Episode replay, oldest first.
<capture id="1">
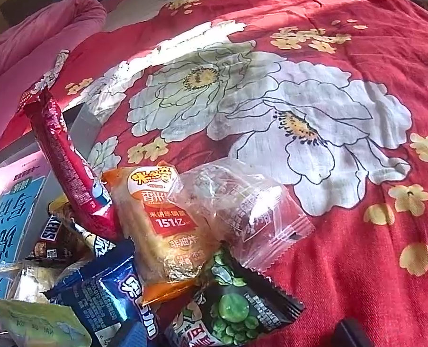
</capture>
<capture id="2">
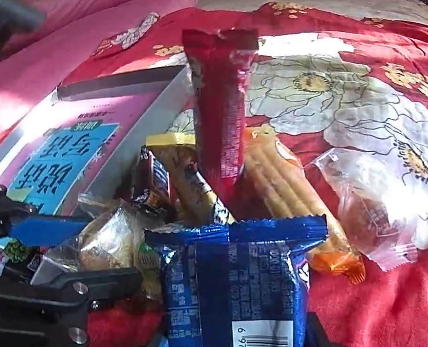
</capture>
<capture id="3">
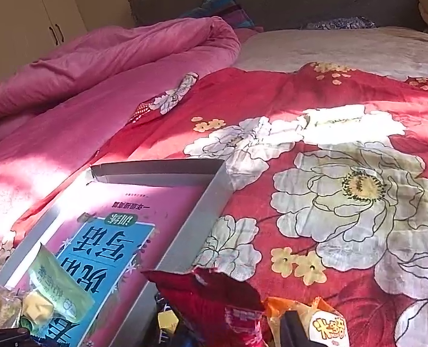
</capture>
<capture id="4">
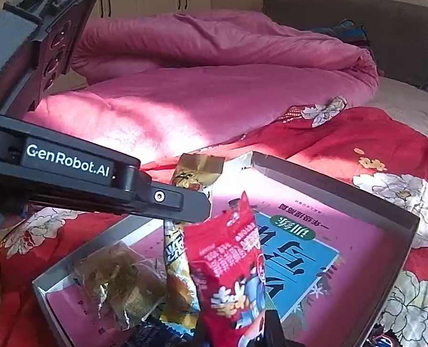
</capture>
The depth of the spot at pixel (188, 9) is 254.1 cm.
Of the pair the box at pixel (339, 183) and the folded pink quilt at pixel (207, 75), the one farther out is the folded pink quilt.
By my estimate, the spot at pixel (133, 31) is 71.8 cm from the camera.
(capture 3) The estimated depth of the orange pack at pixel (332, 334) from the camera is 11.8 cm.
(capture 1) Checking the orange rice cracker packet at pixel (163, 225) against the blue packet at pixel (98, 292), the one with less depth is the blue packet.
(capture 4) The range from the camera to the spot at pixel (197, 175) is 17.2 cm.
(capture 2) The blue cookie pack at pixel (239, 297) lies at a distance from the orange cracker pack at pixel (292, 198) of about 5.8 cm.
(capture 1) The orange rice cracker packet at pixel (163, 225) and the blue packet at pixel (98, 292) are 4.8 cm apart.
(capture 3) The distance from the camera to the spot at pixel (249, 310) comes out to 7.2 cm.
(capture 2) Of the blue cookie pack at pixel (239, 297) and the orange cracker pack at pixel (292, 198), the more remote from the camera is the orange cracker pack.
